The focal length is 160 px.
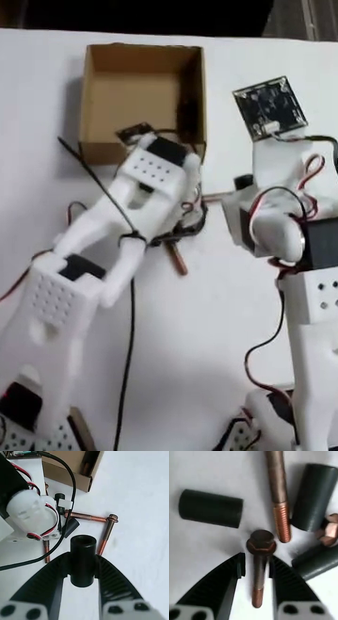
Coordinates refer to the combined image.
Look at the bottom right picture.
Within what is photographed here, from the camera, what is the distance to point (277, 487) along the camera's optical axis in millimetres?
103

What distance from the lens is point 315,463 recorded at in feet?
0.342

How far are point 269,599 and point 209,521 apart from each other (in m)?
0.108

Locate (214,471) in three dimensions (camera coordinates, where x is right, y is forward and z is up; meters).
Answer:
(-0.027, 0.109, 0.044)

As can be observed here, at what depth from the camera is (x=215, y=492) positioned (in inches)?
4.56

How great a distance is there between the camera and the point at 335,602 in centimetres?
16.6

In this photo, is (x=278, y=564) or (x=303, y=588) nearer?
(x=303, y=588)

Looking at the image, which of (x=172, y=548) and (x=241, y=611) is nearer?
(x=172, y=548)

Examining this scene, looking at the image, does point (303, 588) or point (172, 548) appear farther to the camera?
point (172, 548)

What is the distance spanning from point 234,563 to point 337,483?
0.302 ft

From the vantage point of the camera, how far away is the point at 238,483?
0.112 m

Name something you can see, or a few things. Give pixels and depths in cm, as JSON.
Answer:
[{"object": "copper bolt", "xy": [259, 557], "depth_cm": 12.4}]

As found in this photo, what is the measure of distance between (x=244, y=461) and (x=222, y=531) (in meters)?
0.055

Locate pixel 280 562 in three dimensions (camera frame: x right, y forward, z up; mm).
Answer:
(20, 119, -20)

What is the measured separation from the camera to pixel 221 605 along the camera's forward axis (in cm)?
8.1

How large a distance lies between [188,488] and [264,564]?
8.2 centimetres

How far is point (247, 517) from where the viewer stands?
0.124m

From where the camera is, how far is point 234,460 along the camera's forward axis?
105 mm
